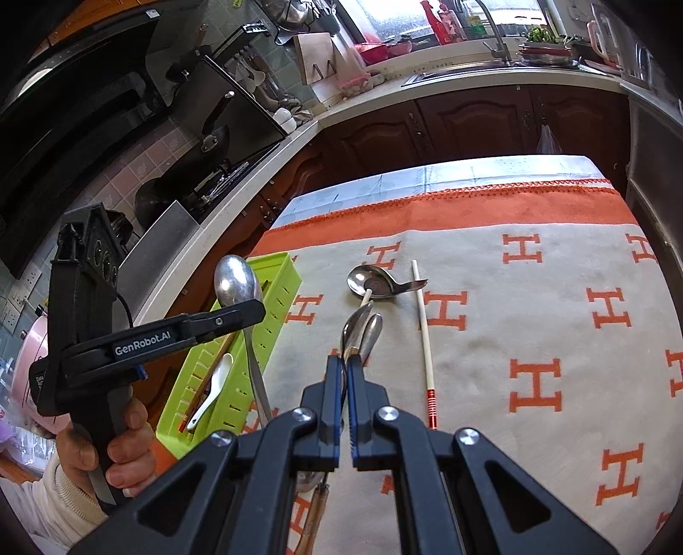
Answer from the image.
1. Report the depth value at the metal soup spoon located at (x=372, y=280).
11.6 in
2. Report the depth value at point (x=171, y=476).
1.8 in
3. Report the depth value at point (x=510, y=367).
6.8 in
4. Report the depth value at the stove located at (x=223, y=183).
27.2 in
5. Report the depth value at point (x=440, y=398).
7.4 in
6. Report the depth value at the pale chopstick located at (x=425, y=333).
9.0 in
